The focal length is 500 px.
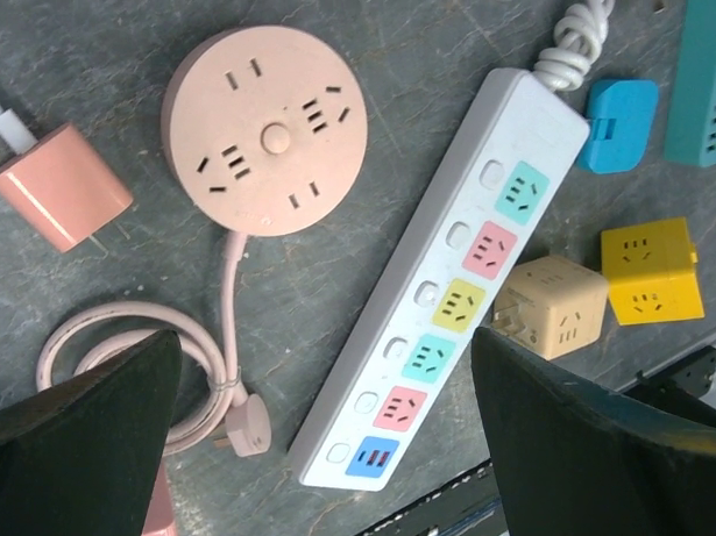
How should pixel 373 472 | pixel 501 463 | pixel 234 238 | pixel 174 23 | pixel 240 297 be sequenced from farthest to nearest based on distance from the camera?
1. pixel 373 472
2. pixel 240 297
3. pixel 234 238
4. pixel 174 23
5. pixel 501 463

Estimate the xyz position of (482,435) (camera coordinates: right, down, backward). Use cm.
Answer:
(11.3, 15.3, -46.3)

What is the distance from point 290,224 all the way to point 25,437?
0.653 feet

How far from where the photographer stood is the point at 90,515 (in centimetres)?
8.9

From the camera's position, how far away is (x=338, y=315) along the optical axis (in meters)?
0.338

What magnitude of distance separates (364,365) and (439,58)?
193 millimetres

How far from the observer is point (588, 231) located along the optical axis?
0.422m

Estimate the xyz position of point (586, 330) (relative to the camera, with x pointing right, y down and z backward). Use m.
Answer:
(0.165, 0.046, -0.373)

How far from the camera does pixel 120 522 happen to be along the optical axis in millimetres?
102

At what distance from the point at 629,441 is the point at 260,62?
8.33 inches

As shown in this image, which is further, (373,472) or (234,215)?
(373,472)

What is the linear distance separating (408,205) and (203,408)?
0.179 meters

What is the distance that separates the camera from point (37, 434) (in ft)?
0.241

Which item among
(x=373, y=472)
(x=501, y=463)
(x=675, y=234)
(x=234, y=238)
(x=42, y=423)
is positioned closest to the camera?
(x=42, y=423)

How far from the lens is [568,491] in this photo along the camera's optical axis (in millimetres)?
90

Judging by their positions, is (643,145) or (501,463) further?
(643,145)

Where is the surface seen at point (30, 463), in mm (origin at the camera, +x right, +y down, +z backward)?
(-49, 29, -72)

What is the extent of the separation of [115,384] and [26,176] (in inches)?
5.83

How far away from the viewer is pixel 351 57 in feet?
0.905

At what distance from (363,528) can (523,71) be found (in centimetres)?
38.0

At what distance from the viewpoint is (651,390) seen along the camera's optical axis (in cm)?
55.3

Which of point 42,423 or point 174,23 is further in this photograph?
point 174,23

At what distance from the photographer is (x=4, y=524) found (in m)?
0.066
